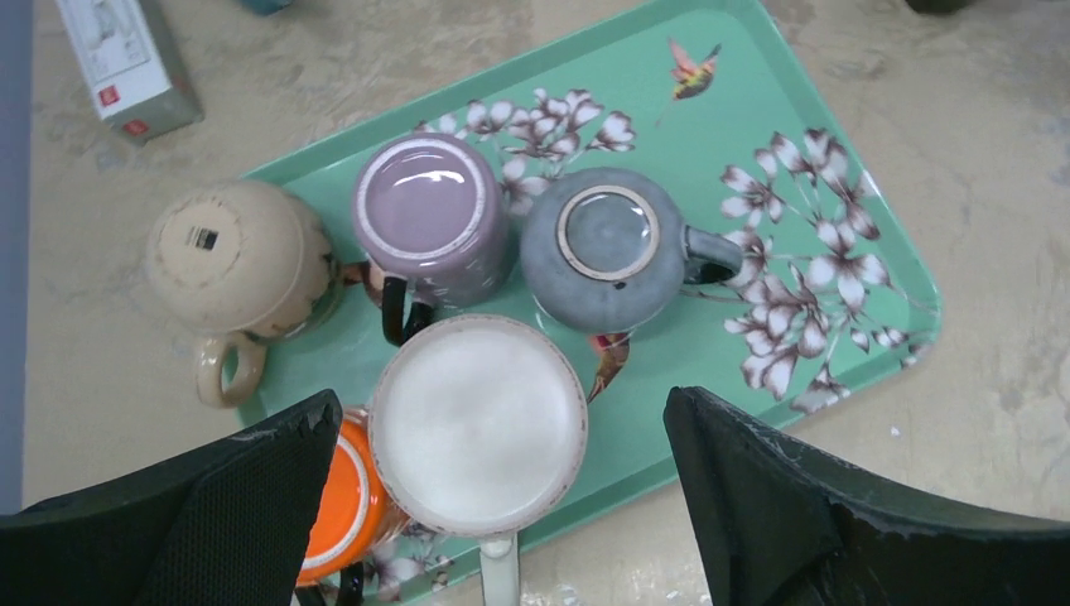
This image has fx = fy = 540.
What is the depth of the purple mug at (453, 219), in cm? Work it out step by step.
Physical size ~ 8.5 cm
Opposite edges: (353, 222), (510, 218)
Size in the image = sqrt((510 - 353)**2 + (222 - 218)**2) = 157 px
Distance from the camera = focal length * physical size / size in the image = 540 * 8.5 / 157 = 29.2 cm
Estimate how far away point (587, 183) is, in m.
0.29
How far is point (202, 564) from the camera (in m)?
0.09
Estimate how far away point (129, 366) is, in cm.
37.4
